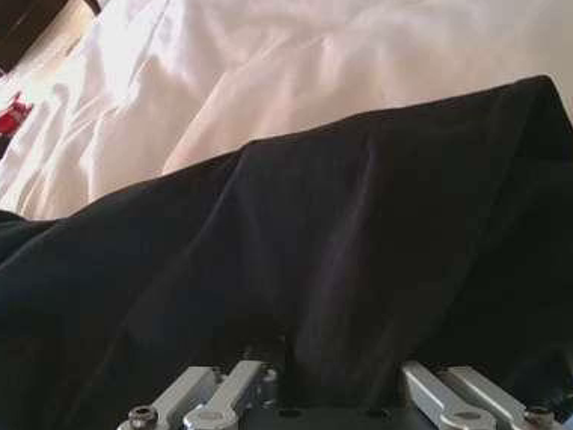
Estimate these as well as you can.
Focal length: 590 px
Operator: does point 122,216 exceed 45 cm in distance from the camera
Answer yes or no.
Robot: no
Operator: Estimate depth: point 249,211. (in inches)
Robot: Roughly 9.3 in from the viewpoint.
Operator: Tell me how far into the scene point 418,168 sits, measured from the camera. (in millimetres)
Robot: I'd estimate 189 mm.
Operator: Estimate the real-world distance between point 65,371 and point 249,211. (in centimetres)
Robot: Just about 13.0 cm.
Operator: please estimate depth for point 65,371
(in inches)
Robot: It's 11.3 in away.
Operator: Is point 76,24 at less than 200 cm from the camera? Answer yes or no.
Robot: no
